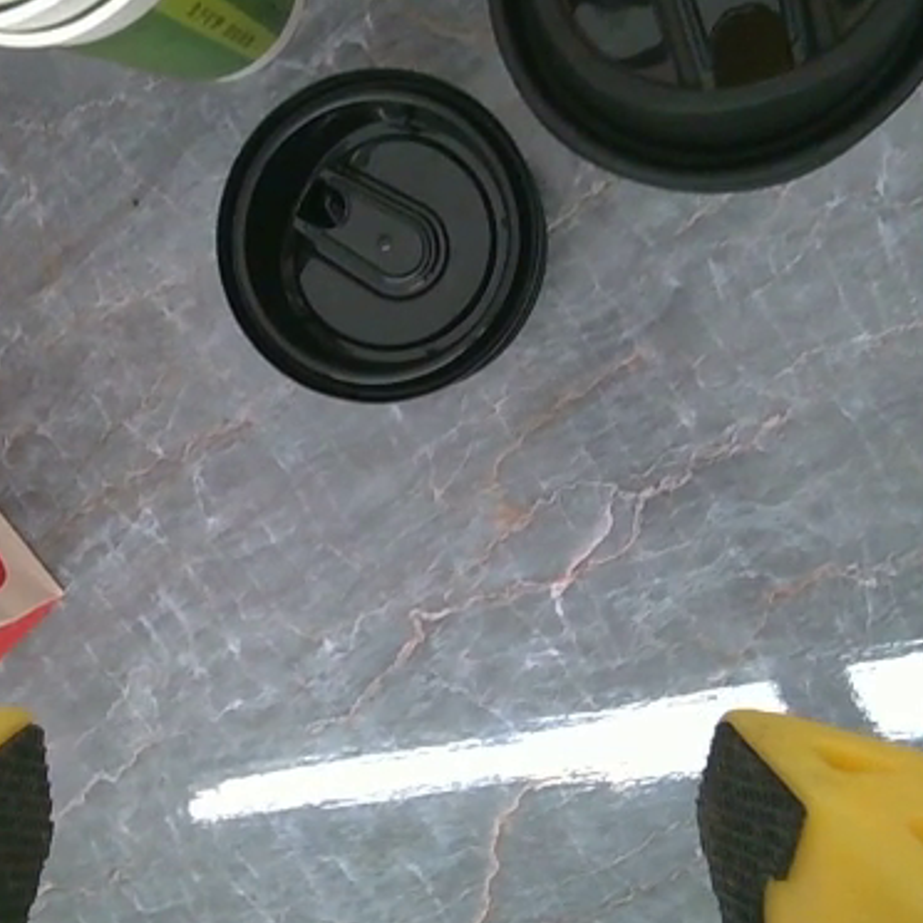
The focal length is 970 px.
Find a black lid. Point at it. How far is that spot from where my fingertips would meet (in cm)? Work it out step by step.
Where the fingertips would meet: pixel (373, 751), depth ≈ 9.3 cm
Black lid: pixel (385, 227), depth ≈ 27.7 cm
Forward = object depth - fingertip depth = 27.7 - 9.3 = 18.4 cm
Right of the fingertips ≈ 0.4 cm
Down from the fingertips ≈ -8.1 cm
Distance = sqrt(forward^2 + right^2 + down^2) = sqrt(18.4^2 + 0.4^2 + (-8.1)^2) = 20.1 cm
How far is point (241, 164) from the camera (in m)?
0.269
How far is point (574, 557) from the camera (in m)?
0.311
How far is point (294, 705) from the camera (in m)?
0.343
